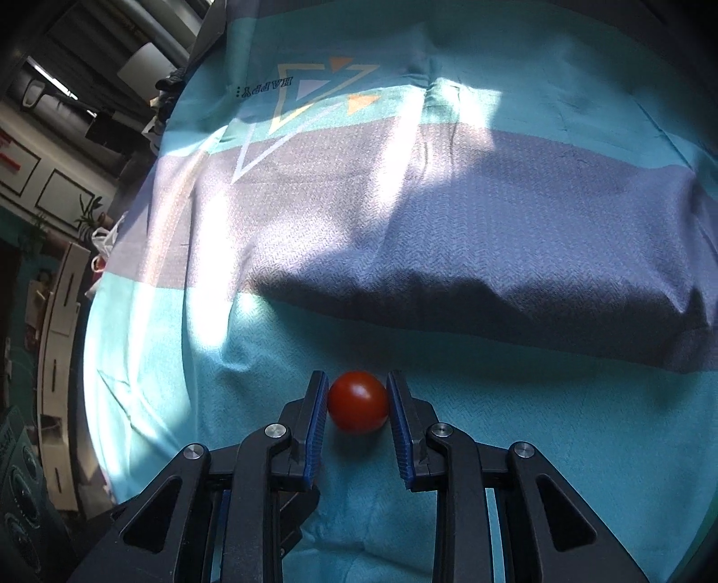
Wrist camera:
the spot at pixel (433,402) camera depth = 11.8 centimeters.
the spot at pixel (369,248) → the spot at pixel (488,104) length = 16.4 centimeters.
the spot at pixel (514,164) ↔ the spot at pixel (538,313) distance = 10.5 centimeters.
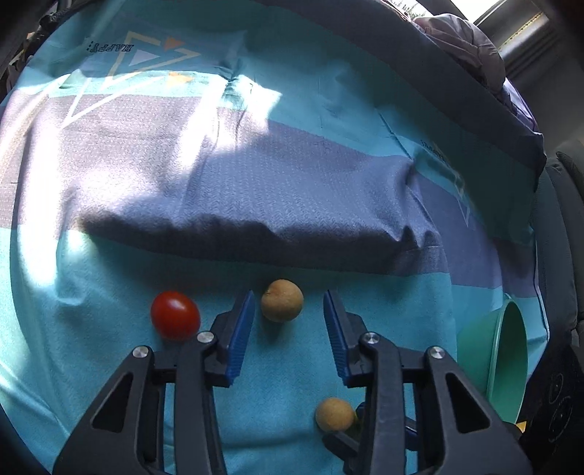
the spot at pixel (141,82) camera depth = 15.4 centimeters.
the spot at pixel (107,204) → the spot at pixel (141,82) length = 17.4 centimeters.
the spot at pixel (388,262) ↔ the spot at pixel (372,159) distance = 13.4 centimeters.
